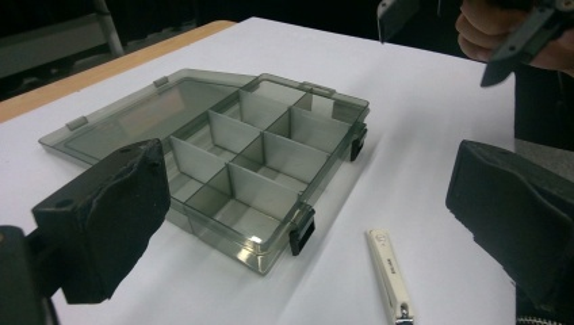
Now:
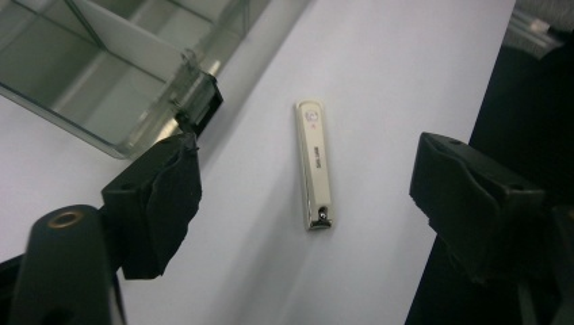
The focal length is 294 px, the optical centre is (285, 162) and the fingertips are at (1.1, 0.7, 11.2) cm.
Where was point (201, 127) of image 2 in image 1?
[301, 245]
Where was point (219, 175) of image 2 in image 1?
[315, 283]
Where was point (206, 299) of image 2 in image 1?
out of view
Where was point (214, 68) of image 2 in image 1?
[311, 205]
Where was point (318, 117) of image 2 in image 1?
[386, 238]
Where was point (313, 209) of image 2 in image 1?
[395, 306]
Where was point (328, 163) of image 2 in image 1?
[400, 272]
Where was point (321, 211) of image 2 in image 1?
[403, 308]
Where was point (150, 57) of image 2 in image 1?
[269, 199]
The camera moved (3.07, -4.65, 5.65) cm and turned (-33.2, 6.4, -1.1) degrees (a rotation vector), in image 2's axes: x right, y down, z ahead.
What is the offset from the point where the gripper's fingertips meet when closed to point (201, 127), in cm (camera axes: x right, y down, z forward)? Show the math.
Same point in image 1: (301, 245)
Lens distortion: small
With the camera's turn undone = (301, 245) rotated by (33.2, -6.4, 1.1) degrees = (267, 69)
Disparity in x = 267 - 201 = 66 px
Pixels from centre = 267 - 285 = -18 px
Depth = (focal length * move right - pixels from centre * move ahead) / disparity = (294 * 3.07 - (-18) * 5.65) / 66 = (902.58 - (-101.7)) / 66 = 1004.28 / 66 = 15.2 cm
Right of the camera = (x - centre x) * depth / focal length = (201 - 285) * 15.2 / 294 = -4.3 cm
Down from the camera = (y - centre y) * depth / focal length = (127 - 162) * 15.2 / 294 = -1.8 cm
Offset = (right, down, depth) - fingertips = (-4.3, -1.8, 15.2) - (1.1, 0.7, 11.2) = (-5.4, -2.5, 4.0) cm
Between the fingers? no
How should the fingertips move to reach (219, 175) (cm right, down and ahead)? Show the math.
Same point in image 1: (315, 283)
Lens distortion: small
With the camera's turn undone = (315, 283) rotated by (33.2, -6.4, 1.1) degrees = (280, 106)
Disparity in y = 106 - 175 = -69 px
Pixels from centre = 106 - 162 = -56 px
Depth = (focal length * move down - pixels from centre * move ahead) / disparity = (294 * (-4.65) - (-56) * 5.65) / (-69) = (-1367.1 - (-316.4)) / (-69) = -1050.7 / (-69) = 15.2 cm
Right of the camera = (x - centre x) * depth / focal length = (219 - 285) * 15.2 / 294 = -3.4 cm
Down from the camera = (y - centre y) * depth / focal length = (175 - 162) * 15.2 / 294 = 0.7 cm
Offset = (right, down, depth) - fingertips = (-3.4, 0.7, 15.2) - (1.1, 0.7, 11.2) = (-4.5, 0.0, 4.0) cm
Between the fingers? no
